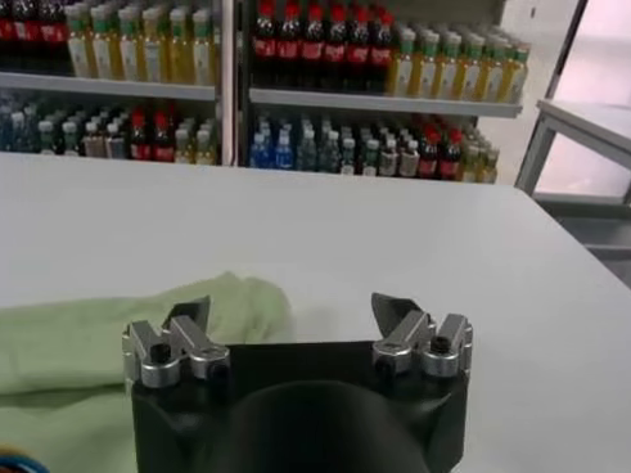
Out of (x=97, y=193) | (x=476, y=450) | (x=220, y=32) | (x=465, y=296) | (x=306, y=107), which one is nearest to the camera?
(x=476, y=450)

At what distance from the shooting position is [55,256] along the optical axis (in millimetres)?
378

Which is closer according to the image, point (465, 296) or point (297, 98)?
point (465, 296)

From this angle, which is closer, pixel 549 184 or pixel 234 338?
pixel 234 338

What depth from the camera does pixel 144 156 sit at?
1372mm

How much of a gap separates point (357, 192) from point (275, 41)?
89.5cm

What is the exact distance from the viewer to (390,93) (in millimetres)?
1359

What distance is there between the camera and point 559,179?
224.3cm

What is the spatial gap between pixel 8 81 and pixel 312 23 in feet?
3.005

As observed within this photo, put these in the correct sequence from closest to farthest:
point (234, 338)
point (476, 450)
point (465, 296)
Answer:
point (476, 450), point (234, 338), point (465, 296)

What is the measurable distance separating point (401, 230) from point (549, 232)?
0.186 m

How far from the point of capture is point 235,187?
536 millimetres

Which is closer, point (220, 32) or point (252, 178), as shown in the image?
point (252, 178)

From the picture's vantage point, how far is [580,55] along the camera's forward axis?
6.249ft

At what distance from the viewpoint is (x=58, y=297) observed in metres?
0.332

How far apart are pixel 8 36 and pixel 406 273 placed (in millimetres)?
1395

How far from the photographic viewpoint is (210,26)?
4.072 ft

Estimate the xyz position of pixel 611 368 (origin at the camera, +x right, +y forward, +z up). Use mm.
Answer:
(227, 332, -101)

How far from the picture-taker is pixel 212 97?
129.8cm

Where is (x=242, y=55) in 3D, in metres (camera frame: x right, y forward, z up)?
(-0.217, 1.254, 0.532)

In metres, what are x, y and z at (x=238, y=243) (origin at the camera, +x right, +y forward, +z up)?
(-0.078, 0.426, -0.007)

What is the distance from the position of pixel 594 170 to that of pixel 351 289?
2360mm

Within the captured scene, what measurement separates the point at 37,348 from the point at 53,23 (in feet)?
4.191
